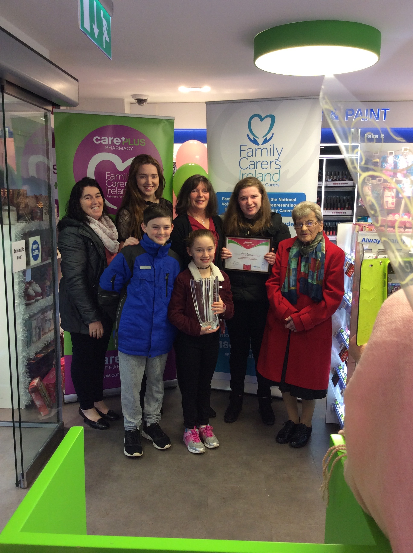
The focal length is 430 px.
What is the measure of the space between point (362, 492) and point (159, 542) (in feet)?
1.27

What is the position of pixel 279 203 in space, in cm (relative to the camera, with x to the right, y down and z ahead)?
(63, -63, 367)

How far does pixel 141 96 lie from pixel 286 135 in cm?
247

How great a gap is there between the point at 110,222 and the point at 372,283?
1.92 metres

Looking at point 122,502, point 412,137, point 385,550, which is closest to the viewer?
point 385,550

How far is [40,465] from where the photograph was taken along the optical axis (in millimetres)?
2793

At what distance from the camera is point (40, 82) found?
7.86 feet

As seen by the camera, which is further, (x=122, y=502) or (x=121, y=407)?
(x=121, y=407)

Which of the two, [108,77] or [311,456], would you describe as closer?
[311,456]

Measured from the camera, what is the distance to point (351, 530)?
96cm

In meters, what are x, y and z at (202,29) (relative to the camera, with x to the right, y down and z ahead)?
(-0.02, -1.57, 2.72)

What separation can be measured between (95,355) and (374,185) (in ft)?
9.60

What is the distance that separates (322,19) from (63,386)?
11.3 ft

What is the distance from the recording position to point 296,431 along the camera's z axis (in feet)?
10.1

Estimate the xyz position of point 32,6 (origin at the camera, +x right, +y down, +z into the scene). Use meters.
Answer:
(-0.96, -1.48, 2.34)

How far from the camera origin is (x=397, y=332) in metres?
0.63

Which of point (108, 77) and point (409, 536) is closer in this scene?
point (409, 536)

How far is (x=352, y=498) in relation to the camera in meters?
0.97

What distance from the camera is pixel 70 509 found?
3.78 ft

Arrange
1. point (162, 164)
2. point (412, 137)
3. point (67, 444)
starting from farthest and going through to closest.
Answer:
point (412, 137) > point (162, 164) > point (67, 444)

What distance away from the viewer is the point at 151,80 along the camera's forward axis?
14.4 feet

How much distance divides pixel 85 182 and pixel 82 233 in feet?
1.23

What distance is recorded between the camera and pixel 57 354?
310 centimetres
